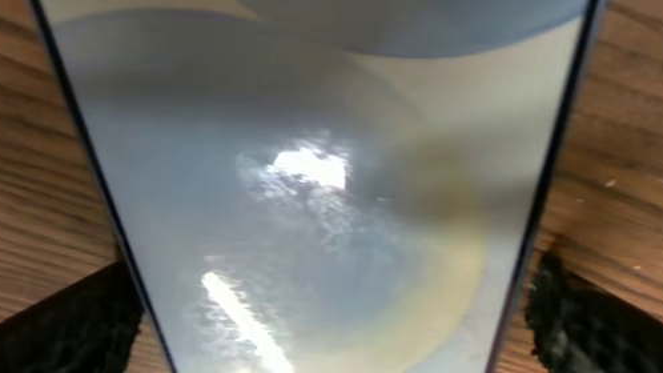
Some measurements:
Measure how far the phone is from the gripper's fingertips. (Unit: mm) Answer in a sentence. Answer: The gap from the gripper tips to the phone is around 55 millimetres.
